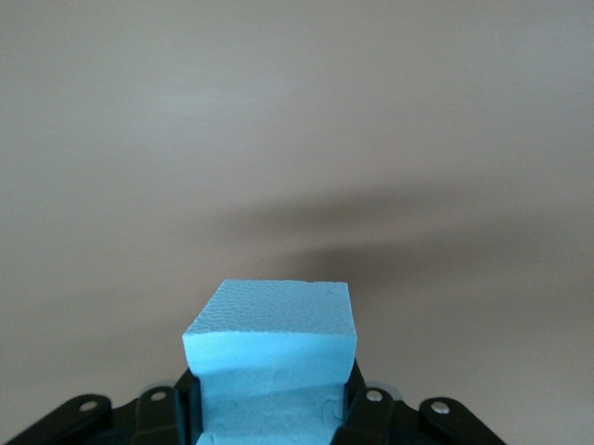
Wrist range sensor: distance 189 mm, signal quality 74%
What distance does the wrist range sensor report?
189 mm
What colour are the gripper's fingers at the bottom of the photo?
Black
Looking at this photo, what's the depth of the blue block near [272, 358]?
roughly 0.123 m
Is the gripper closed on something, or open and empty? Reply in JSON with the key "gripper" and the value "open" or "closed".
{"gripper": "closed"}
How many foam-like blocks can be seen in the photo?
Just one
